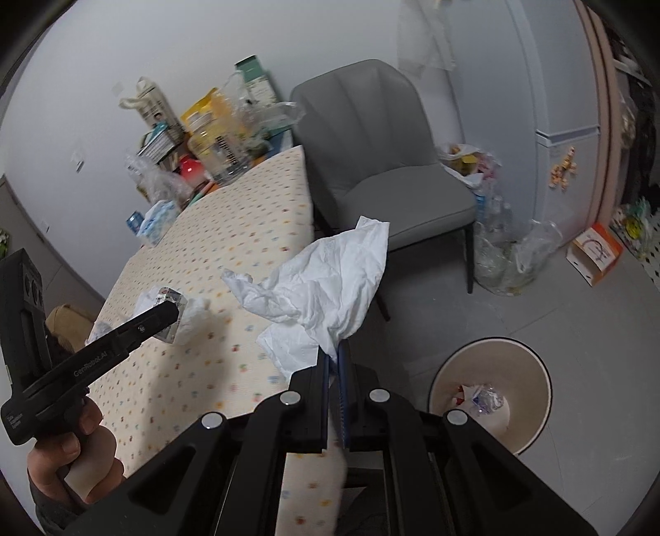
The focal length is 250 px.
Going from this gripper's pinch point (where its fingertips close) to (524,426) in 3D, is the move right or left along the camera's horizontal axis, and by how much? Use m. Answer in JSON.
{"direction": "right", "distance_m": 0.393}

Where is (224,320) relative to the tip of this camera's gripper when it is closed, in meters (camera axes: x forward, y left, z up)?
(0.113, 0.110, -0.002)

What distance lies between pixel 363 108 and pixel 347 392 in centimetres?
98.5

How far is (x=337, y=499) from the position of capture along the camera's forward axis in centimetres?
14.2

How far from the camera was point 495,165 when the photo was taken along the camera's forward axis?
809 mm

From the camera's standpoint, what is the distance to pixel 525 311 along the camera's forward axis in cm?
76.2

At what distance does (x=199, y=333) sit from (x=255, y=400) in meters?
0.122

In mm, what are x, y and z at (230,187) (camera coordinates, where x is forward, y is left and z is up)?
(571, 251, 239)

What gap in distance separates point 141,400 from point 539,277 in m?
1.269

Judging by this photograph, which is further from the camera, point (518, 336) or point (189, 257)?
point (518, 336)

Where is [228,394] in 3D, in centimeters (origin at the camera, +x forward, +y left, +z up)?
(18.1, 8.3, -9.1)

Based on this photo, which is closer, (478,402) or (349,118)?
(478,402)

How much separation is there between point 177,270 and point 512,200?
3.813 ft

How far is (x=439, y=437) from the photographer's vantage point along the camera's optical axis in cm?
6.1

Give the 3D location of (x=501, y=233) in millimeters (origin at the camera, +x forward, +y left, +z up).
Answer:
(854, -705, 201)

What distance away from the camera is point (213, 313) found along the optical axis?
0.259m

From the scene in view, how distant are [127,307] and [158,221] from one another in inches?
10.93

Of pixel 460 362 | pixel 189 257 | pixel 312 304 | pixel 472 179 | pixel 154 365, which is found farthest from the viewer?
pixel 472 179

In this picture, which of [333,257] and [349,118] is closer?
[333,257]

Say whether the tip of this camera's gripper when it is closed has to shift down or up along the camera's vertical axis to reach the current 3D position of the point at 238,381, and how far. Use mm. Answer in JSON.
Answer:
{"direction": "down", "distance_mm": 44}

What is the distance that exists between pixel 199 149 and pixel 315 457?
2.225 ft

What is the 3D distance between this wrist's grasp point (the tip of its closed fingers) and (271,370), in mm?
77

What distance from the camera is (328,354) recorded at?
111 millimetres

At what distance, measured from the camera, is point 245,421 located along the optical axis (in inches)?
2.76

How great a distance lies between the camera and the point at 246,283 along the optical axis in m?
0.131

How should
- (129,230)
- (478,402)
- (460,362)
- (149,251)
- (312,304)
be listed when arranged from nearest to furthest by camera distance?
(312,304) → (460,362) → (478,402) → (149,251) → (129,230)

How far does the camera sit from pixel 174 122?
76.0 centimetres
